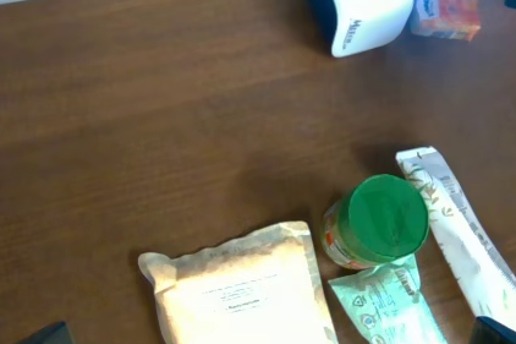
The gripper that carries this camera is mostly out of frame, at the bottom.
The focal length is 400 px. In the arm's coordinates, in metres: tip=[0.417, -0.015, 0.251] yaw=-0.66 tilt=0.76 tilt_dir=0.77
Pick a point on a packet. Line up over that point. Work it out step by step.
Packet: at (243, 315)
Where the gripper would land: (232, 327)
Error right in the picture ~ 0.008 m
Error up in the picture ~ 0.010 m
Picture right, in the arm's axes = (cos(yaw), sin(yaw)) = (cos(-0.66), sin(-0.66)) = (0.790, -0.613)
Picture up, in the arm's axes = (-sin(yaw), cos(yaw)) = (0.613, 0.790)
Move = error right * picture right + error up * picture up = 0.008 * (0.790, -0.613) + 0.010 * (0.613, 0.790) = (0.012, 0.003) m
New position = tip + move = (0.417, -0.015) + (0.012, 0.003) = (0.429, -0.012) m
Distance to move = sqrt(0.012**2 + 0.003**2) = 0.012 m
Lined up to begin with (within 0.02 m)? 0.012 < 0.02, so yes
